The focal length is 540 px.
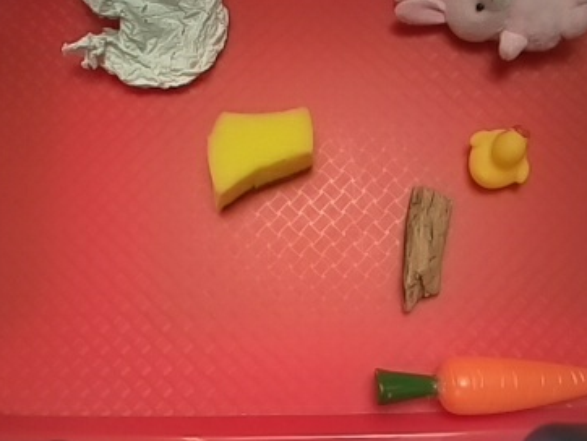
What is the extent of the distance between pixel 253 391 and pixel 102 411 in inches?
3.27

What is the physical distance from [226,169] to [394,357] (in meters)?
0.133

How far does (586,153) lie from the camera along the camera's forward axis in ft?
0.999

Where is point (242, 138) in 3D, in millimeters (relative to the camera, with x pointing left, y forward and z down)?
(26, 282, -42)

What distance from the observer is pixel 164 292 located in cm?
29.2

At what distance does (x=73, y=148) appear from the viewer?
31.3 centimetres

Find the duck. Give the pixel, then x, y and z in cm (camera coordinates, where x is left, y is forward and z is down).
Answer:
(497,159), at (-10.8, 28.8, -3.3)

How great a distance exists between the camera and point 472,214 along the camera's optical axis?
297 millimetres

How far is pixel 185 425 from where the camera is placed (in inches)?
10.57

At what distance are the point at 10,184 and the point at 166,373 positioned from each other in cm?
14.3

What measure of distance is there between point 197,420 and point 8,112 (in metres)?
0.212

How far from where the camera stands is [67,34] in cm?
33.1

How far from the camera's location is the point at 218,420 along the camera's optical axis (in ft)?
0.894

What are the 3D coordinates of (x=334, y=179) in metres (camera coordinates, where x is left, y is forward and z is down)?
(-0.023, 0.304, -0.023)

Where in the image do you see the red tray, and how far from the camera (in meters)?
(287, 388), 0.278 meters

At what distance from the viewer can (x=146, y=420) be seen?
274mm
